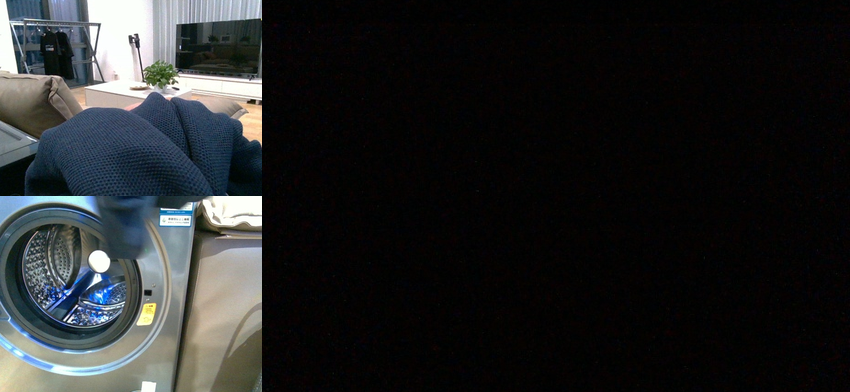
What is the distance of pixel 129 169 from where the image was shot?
6.1cm

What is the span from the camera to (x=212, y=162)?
0.230 feet

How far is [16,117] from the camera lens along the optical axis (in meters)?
0.722

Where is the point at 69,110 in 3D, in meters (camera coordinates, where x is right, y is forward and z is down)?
(-0.189, 0.698, 0.041)

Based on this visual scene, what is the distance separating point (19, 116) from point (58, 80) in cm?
18.5

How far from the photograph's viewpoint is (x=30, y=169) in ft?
0.338

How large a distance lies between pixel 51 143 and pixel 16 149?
27.0 cm

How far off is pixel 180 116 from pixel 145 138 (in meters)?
0.022

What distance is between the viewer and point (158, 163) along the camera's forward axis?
0.060 meters

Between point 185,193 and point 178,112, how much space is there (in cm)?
3.3

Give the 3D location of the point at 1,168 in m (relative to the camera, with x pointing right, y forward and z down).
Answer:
(-0.150, 0.261, 0.082)

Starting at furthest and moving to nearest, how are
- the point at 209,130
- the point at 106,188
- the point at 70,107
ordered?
the point at 70,107 → the point at 209,130 → the point at 106,188

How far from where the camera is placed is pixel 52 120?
0.690m

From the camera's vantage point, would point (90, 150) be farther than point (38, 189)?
No

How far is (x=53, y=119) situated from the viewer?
0.687 m

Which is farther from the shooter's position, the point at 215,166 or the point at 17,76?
the point at 17,76

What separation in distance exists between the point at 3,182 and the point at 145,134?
0.259 metres

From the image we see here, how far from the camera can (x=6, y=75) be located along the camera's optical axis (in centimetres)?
84.7

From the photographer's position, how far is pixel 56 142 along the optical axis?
7.7 cm

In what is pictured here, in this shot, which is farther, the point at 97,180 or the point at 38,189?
the point at 38,189

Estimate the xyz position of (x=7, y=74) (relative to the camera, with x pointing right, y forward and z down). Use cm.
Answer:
(-45.7, 85.2, -8.7)

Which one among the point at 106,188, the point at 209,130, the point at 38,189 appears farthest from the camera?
the point at 38,189

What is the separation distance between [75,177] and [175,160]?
29 millimetres
